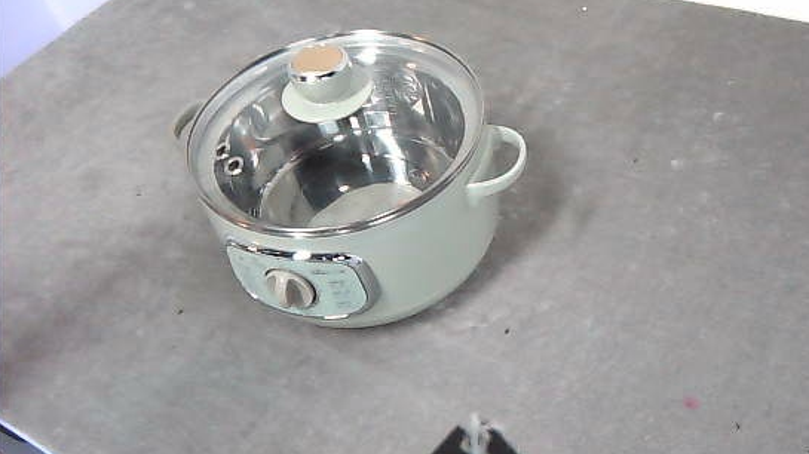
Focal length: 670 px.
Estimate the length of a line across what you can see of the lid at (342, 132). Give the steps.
Physical span ≈ 23.0 cm
Opposite edges: (189, 160), (482, 108)
Span in the image = √((482 − 189)² + (160 − 108)²) = 298 px
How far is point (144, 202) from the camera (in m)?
0.689
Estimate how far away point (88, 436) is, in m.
0.539
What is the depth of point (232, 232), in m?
0.490
